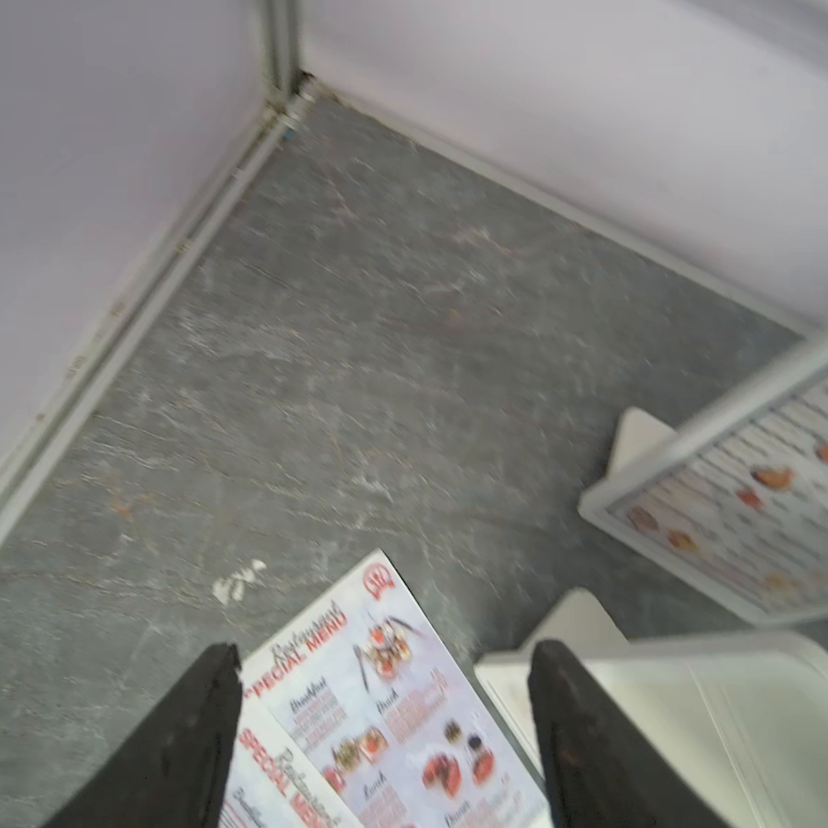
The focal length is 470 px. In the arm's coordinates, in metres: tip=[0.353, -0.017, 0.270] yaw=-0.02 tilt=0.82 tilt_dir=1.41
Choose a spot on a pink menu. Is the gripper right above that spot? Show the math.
Pink menu: at (388, 715)
Where the gripper would land: (322, 610)
Gap right in the picture: about 0.048 m
Gap up in the picture: about -0.063 m
Picture right, in the arm's axes = (cos(yaw), sin(yaw)) = (cos(-0.02), sin(-0.02)) = (1.000, -0.020)
Picture up, in the arm's axes = (-sin(yaw), cos(yaw)) = (0.020, 1.000)
Move = gap right * picture right + gap up * picture up = 0.048 * (1.000, -0.020) + (-0.063) * (0.020, 1.000) = (0.047, -0.064) m
New position = tip + move = (0.353, -0.017) + (0.047, -0.064) = (0.400, -0.081) m
Length of the move = sqrt(0.047^2 + (-0.064)^2) = 0.079 m
Lined up (within 0.02 m)? 0.079 >= 0.02, so no
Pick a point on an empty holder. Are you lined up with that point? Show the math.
Empty holder: at (747, 715)
Where the gripper would land: (322, 610)
Gap right in the picture: about 0.161 m
Gap up in the picture: about -0.030 m
Picture right, in the arm's axes = (cos(yaw), sin(yaw)) = (cos(-0.02), sin(-0.02)) = (1.000, -0.020)
Picture up, in the arm's axes = (-sin(yaw), cos(yaw)) = (0.020, 1.000)
Move = gap right * picture right + gap up * picture up = 0.161 * (1.000, -0.020) + (-0.030) * (0.020, 1.000) = (0.160, -0.033) m
New position = tip + move = (0.353, -0.017) + (0.160, -0.033) = (0.513, -0.050) m
Length of the move = sqrt(0.160^2 + (-0.033)^2) = 0.163 m
Lined up (within 0.02 m)? 0.163 >= 0.02, so no
